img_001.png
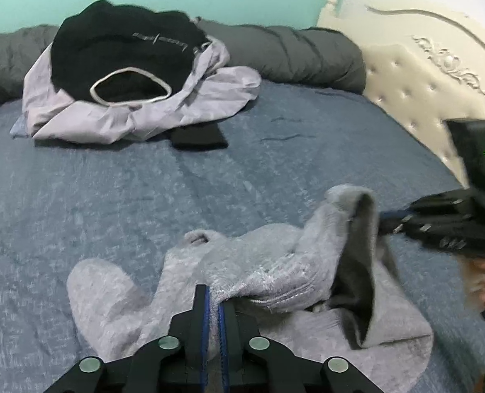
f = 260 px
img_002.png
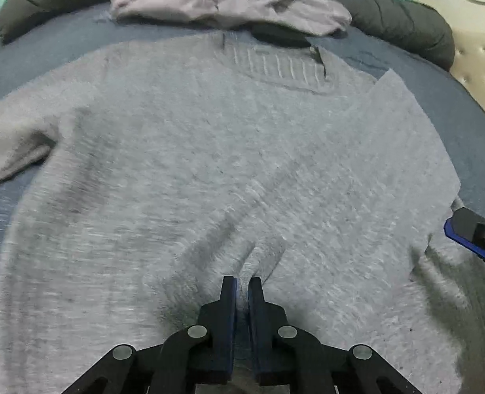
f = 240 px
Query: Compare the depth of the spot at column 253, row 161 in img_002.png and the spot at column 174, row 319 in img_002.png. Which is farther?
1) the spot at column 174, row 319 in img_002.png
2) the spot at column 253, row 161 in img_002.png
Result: 2
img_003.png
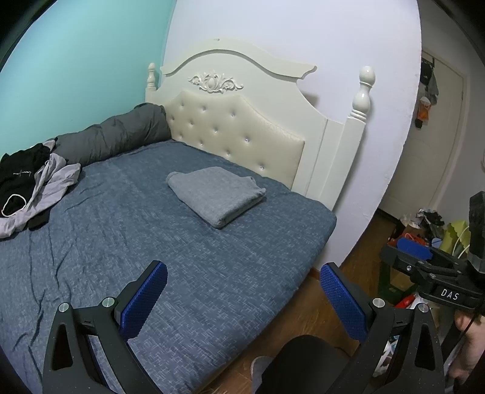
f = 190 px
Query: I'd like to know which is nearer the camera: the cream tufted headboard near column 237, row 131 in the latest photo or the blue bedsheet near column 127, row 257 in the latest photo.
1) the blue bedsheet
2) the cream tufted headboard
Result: 1
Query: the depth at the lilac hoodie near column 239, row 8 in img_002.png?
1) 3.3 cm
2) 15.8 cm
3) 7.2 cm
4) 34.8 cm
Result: 4
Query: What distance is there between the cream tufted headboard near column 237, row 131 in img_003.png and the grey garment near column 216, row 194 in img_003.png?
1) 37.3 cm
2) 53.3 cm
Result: 1
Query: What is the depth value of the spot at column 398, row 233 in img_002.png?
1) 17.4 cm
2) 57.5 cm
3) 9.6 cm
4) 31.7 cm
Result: 1
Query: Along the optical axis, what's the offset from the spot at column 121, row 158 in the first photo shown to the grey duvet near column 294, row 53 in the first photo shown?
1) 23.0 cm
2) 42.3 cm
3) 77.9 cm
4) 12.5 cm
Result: 2
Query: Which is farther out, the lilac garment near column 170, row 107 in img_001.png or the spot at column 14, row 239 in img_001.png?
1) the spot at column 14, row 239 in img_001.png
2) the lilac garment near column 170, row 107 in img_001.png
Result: 2
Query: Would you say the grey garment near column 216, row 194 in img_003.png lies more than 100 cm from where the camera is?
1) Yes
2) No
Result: 2
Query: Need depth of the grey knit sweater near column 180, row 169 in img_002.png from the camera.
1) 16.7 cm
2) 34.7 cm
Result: 1
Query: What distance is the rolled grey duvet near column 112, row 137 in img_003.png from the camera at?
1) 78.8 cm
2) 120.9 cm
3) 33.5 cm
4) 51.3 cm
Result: 1
